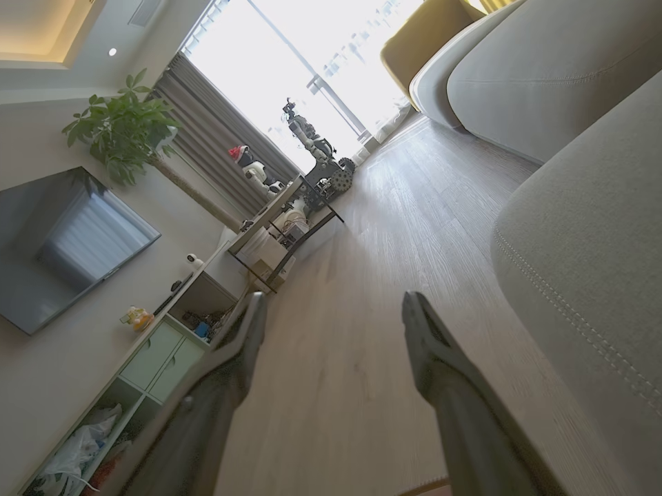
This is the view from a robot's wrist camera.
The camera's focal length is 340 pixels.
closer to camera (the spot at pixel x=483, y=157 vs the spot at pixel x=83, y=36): The spot at pixel x=483, y=157
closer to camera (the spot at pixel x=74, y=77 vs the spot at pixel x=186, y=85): The spot at pixel x=74, y=77
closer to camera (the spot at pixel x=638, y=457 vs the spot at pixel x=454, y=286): The spot at pixel x=638, y=457
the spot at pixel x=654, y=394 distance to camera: 0.20 m
